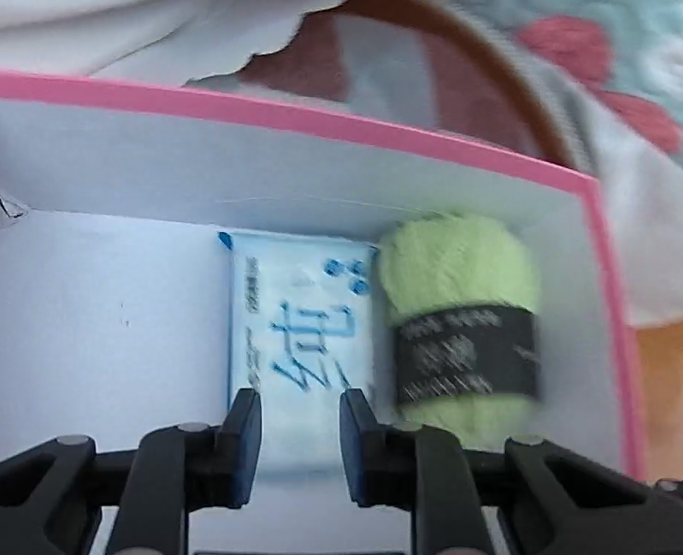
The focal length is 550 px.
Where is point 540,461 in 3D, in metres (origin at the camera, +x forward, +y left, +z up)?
(0.090, -0.036, -0.032)

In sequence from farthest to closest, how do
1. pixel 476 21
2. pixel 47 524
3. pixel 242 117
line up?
pixel 476 21
pixel 242 117
pixel 47 524

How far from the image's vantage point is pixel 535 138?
0.872 feet

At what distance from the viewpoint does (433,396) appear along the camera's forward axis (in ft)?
0.79

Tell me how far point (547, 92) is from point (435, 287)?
0.11m

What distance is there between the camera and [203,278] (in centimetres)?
27.0

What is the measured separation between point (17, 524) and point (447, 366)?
0.661ft

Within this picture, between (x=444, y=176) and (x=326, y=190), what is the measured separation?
0.176 feet

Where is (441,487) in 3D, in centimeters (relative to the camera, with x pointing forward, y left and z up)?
(8.1, -1.6, -3.3)

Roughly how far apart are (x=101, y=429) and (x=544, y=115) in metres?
0.26

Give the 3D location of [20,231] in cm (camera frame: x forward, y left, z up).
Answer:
(24.2, 16.0, 2.3)

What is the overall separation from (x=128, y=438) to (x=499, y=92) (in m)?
0.24

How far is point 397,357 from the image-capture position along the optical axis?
262 mm

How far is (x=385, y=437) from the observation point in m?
0.11

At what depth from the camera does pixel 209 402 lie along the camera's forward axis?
25.2 cm

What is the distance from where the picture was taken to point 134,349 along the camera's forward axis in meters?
0.25

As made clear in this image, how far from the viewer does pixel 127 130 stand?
0.20 metres

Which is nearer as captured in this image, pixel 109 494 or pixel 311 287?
pixel 109 494

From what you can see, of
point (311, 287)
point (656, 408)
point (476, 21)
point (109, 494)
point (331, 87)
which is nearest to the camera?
point (109, 494)

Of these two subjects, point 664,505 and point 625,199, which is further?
point 625,199

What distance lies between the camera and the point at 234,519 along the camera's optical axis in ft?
0.78

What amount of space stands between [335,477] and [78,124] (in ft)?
0.66

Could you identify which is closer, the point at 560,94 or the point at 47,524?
the point at 47,524
